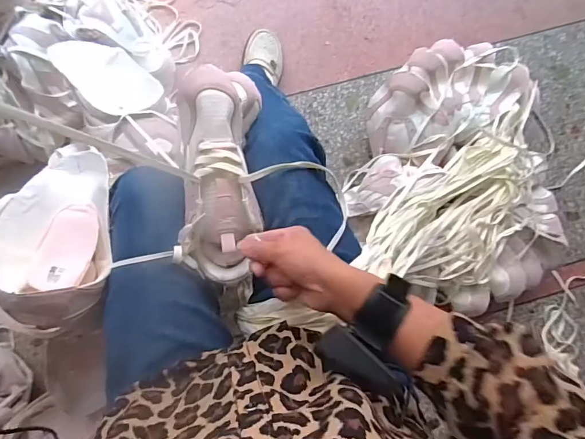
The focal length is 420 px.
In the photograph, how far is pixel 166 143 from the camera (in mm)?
681

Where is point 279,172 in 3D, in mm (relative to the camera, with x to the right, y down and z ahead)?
(-17, -55, 498)

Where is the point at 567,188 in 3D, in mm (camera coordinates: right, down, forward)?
(723, -81, 1158)

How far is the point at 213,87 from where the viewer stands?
0.466 metres

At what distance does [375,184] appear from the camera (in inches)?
33.96

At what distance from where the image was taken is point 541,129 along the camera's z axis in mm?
1139

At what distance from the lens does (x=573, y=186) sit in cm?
115.8

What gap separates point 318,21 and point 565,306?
3.097ft

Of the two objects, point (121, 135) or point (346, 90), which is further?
point (346, 90)

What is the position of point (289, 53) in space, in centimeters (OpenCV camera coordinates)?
(-0.8, -39.6, 100.6)

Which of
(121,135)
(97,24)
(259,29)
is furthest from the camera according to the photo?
(259,29)

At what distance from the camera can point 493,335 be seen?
348 millimetres

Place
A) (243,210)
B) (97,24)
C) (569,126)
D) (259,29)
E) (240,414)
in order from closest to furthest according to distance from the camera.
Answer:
(240,414), (243,210), (97,24), (259,29), (569,126)

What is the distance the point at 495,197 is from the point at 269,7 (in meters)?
0.672

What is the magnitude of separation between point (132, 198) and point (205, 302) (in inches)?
6.04

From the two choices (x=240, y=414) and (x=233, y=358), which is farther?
(x=233, y=358)

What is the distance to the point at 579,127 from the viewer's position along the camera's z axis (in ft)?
3.828

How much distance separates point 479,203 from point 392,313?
58.8 centimetres

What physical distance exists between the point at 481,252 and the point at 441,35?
56.6cm

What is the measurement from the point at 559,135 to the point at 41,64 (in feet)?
4.113

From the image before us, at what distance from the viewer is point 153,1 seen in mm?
971

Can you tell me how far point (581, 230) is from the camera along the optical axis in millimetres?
1125

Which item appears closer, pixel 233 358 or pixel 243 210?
pixel 233 358
